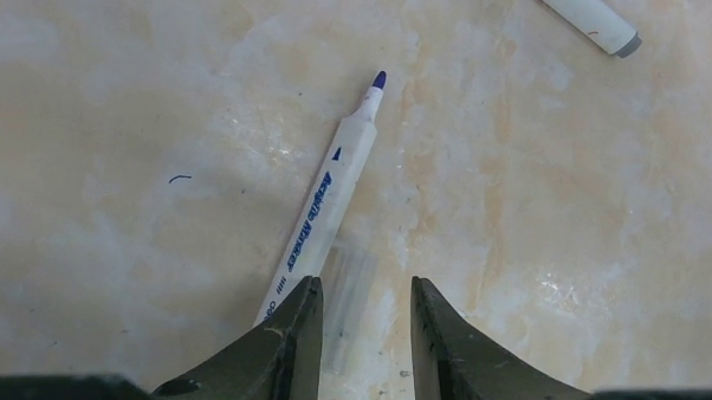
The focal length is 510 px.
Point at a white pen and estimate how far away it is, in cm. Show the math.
Location: (331, 189)
Edge pixels: (309, 194), (344, 209)
Apparent size = sqrt((344 - 309)**2 + (209 - 194)**2) = 38 px
Physical size ~ 1.2 cm
Distance = focal length * physical size / apparent size = 510 * 1.2 / 38 = 16.1 cm
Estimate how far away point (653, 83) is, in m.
0.227
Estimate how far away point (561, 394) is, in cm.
7.0
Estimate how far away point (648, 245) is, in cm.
22.7
